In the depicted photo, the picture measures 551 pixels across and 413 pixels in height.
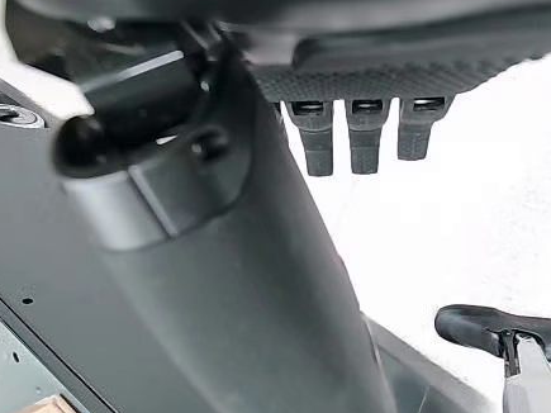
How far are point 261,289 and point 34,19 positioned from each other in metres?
0.060

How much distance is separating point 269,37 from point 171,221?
0.033 metres

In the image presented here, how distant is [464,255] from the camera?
55.1 cm

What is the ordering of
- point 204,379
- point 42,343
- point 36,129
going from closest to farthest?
point 204,379 < point 42,343 < point 36,129

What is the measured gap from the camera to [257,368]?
0.077 m

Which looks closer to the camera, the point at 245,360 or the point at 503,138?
the point at 245,360

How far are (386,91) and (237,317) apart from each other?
0.062 metres

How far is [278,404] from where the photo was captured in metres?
0.081

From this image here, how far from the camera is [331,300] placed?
80 millimetres

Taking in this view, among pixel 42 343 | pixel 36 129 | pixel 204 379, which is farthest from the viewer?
pixel 36 129

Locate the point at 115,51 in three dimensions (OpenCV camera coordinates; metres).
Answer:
(-0.023, -0.023, 0.060)

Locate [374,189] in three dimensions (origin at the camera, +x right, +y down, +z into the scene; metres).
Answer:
(0.160, -0.030, 0.603)

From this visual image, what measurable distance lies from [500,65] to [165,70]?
6.2 cm

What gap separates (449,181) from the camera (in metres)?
0.548

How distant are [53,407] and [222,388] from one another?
17.17 inches

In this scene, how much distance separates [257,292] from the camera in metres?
0.071

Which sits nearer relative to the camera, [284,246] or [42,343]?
[284,246]

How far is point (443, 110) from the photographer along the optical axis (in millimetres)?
119

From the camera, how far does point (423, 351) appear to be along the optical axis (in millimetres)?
599

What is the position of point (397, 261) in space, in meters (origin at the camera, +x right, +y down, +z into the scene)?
(0.198, 0.088, 0.601)

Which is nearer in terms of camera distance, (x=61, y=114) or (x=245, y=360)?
(x=245, y=360)

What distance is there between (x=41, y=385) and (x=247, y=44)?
0.512m

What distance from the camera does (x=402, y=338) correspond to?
61.5 cm
